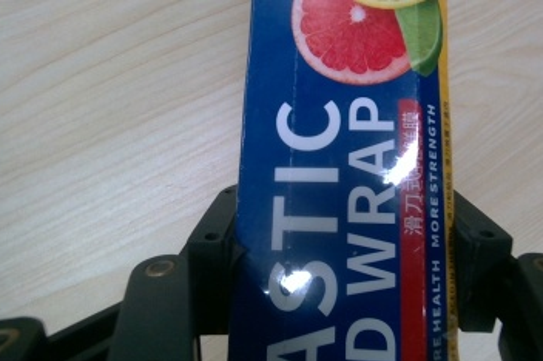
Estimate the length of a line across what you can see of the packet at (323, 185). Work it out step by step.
Physical size ≈ 4.8 cm
Edge pixels: (239, 185), (451, 185)
Apparent size = 451 - 239 = 212 px
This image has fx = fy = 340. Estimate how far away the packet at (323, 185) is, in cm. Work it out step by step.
Depth = focal length * physical size / apparent size = 340 * 4.8 / 212 = 7.7 cm
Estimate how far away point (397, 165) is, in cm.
7.5
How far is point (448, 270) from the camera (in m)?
0.07
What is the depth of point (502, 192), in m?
0.20
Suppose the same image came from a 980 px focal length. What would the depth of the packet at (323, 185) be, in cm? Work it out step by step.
Depth = focal length * physical size / apparent size = 980 * 4.8 / 212 = 22.2 cm
